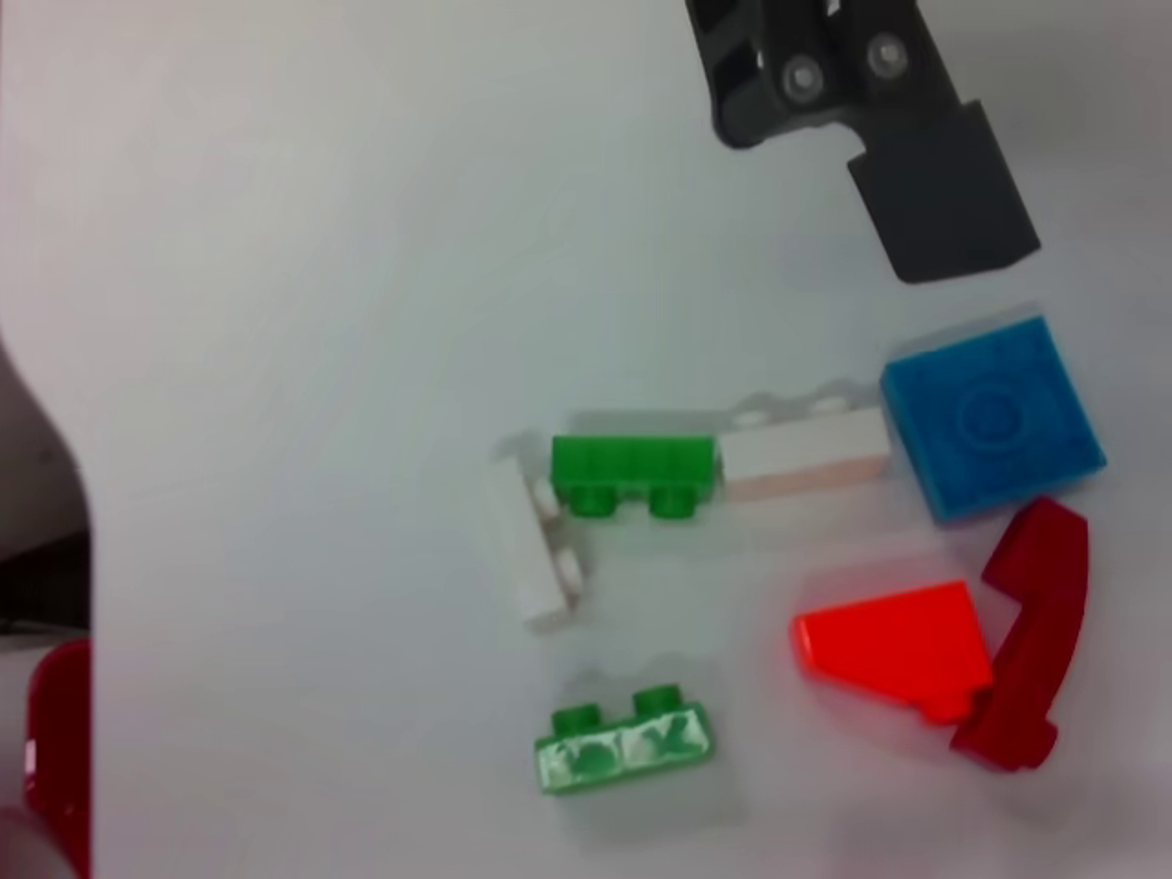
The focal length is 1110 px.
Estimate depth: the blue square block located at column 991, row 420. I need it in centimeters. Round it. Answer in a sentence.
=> Seen from the camera, the blue square block located at column 991, row 420 lies at a depth of 21 centimeters.
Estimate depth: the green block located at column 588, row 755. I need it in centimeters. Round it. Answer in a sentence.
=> Seen from the camera, the green block located at column 588, row 755 lies at a depth of 20 centimeters.
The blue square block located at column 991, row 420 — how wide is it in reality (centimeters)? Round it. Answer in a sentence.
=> The true width of the blue square block located at column 991, row 420 is 3 centimeters.
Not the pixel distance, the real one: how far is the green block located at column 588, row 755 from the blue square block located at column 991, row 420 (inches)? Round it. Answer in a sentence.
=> Measured in 3D, the distance from the green block located at column 588, row 755 to the blue square block located at column 991, row 420 is 4 inches.
